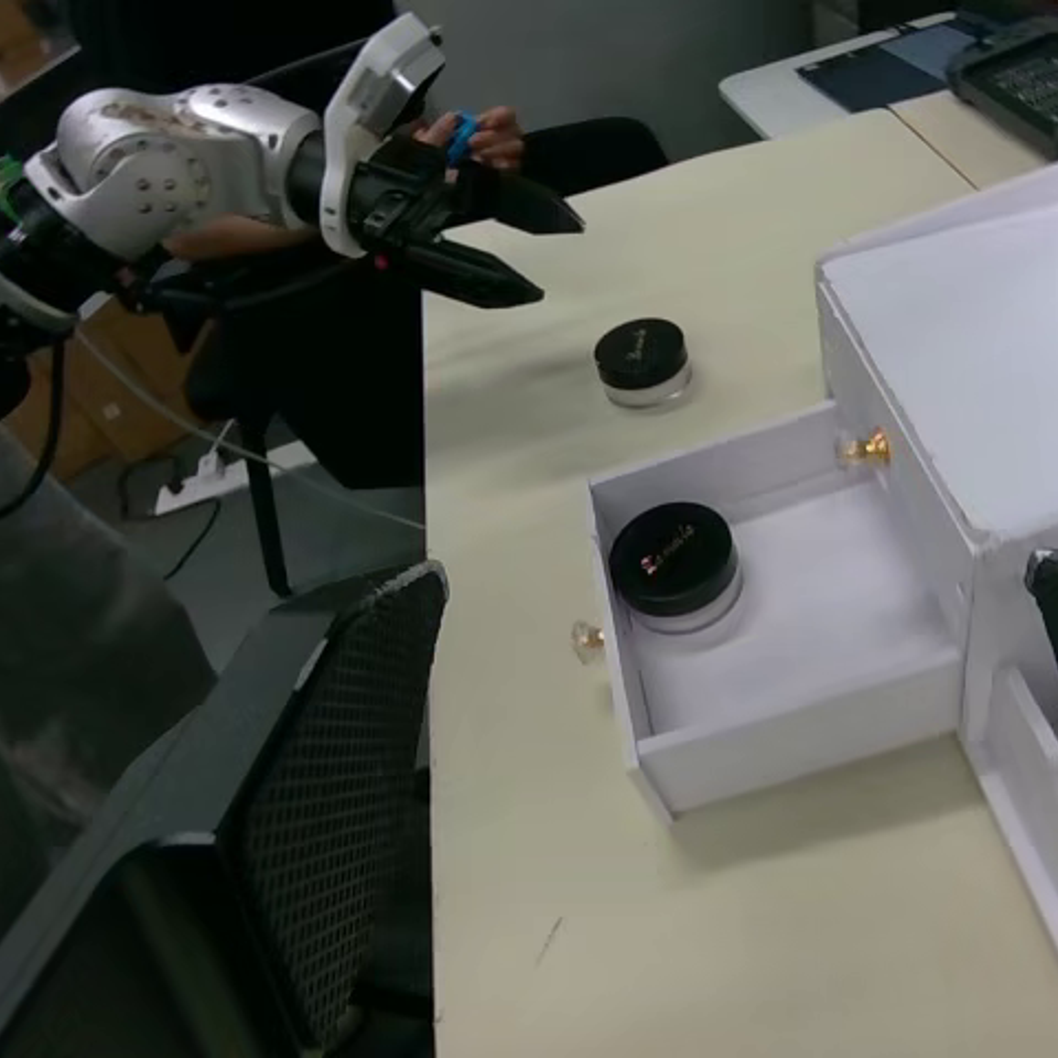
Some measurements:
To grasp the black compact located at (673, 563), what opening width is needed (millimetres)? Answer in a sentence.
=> To fit around the black compact located at (673, 563), the fingers should spread 52mm.
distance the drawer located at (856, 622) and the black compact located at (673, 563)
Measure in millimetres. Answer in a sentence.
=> Taking depth into account, the drawer located at (856, 622) and the black compact located at (673, 563) are 79mm apart.
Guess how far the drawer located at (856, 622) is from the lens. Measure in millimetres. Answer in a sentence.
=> The camera sees the drawer located at (856, 622) at a depth of 355mm.
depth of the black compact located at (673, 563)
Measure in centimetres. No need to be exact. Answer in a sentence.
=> The distance between the lens and the black compact located at (673, 563) is 36cm.
